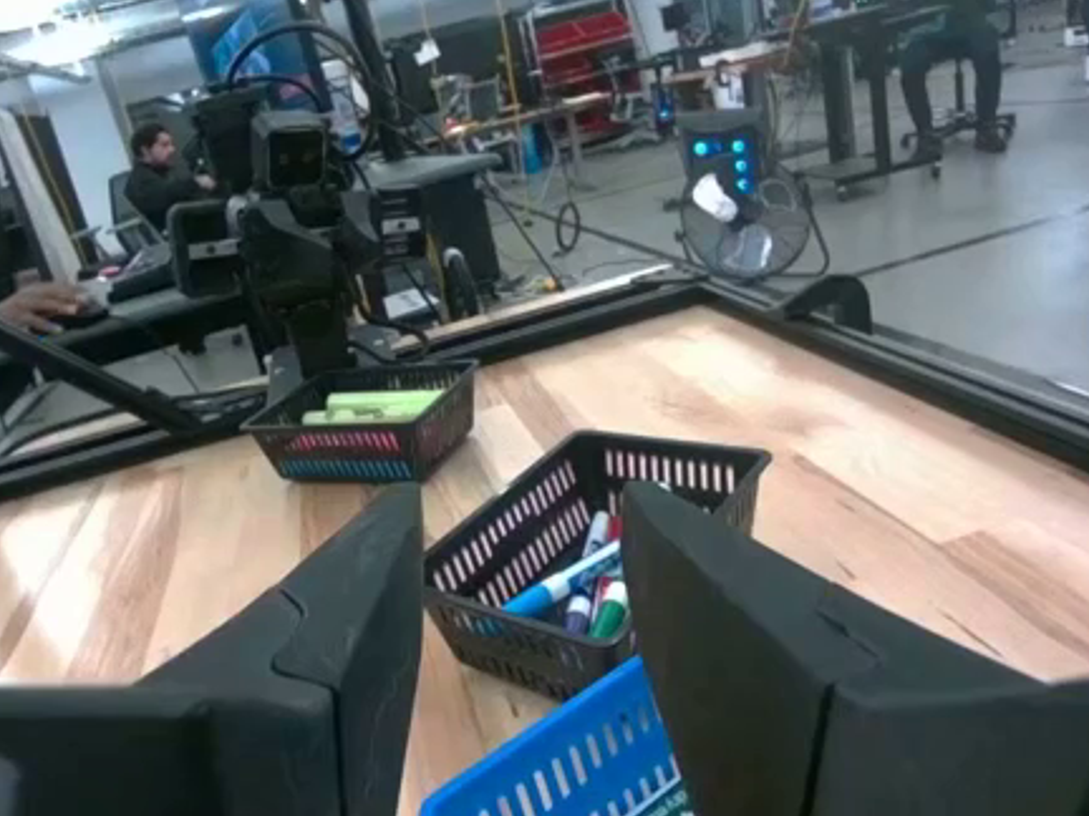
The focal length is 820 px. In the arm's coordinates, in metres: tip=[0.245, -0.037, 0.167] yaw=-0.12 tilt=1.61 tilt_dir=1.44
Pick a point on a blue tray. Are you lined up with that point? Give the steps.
Blue tray: at (588, 764)
Going straight down, the gripper lands: below the image
Error right in the image ≈ 0.007 m
Error up in the image ≈ 0.107 m
Image right, in the arm's axes = (cos(yaw), sin(yaw)) = (cos(-0.12), sin(-0.12)) = (0.993, -0.120)
Image up, in the arm's axes = (-sin(yaw), cos(yaw)) = (0.120, 0.993)
Move = error right × image right + error up × image up = 0.007 × (0.993, -0.120) + 0.107 × (0.120, 0.993) = (0.020, 0.105) m
Goal = tip + move = (0.245, -0.037) + (0.020, 0.105) = (0.265, 0.068) m
Distance to move = √(0.020² + 0.105²) = 0.107 m
Lined up (within 0.02 m)? 0.107 ≥ 0.02, so no
